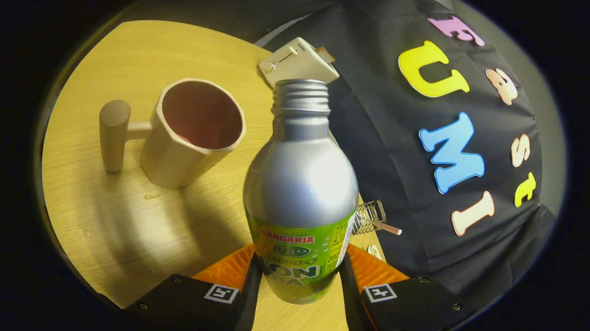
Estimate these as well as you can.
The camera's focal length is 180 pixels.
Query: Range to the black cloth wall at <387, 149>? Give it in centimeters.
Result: Approximately 69.2 cm
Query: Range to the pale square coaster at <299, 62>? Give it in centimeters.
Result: Approximately 40.9 cm
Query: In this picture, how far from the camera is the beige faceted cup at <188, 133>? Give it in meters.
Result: Approximately 0.215 m
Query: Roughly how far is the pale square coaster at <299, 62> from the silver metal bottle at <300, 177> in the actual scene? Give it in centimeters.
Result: Approximately 46.4 cm
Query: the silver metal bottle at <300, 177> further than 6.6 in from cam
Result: No
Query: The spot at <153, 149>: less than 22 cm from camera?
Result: Yes
